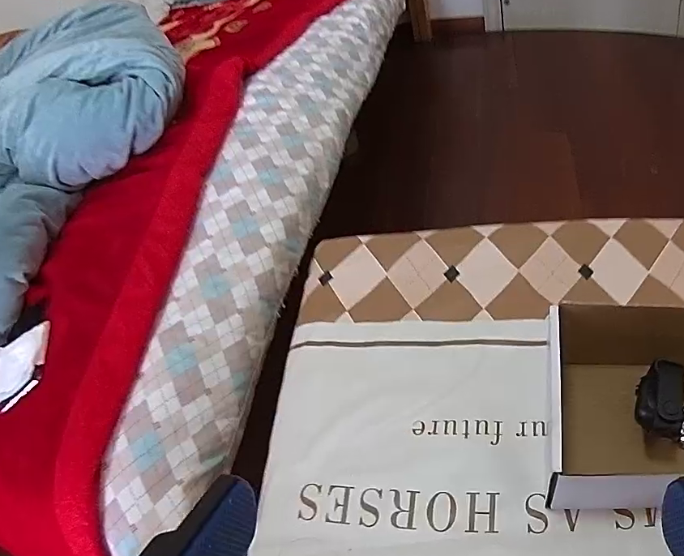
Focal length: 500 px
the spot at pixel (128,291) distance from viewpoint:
47.8 cm.
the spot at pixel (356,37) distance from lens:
93.8 cm.
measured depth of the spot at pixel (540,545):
26.7 cm.
